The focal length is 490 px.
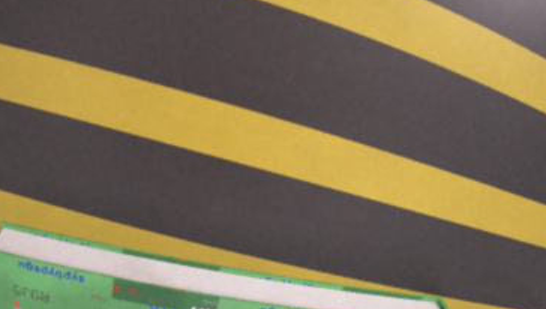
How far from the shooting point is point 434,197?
0.523ft

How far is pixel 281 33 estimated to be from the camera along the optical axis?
13.5cm

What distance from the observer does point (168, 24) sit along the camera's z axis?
0.131 metres

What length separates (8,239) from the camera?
144mm

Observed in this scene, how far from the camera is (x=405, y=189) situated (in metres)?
0.157

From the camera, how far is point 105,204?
0.150m

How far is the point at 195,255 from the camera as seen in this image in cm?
16.0

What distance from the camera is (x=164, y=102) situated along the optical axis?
0.140 m
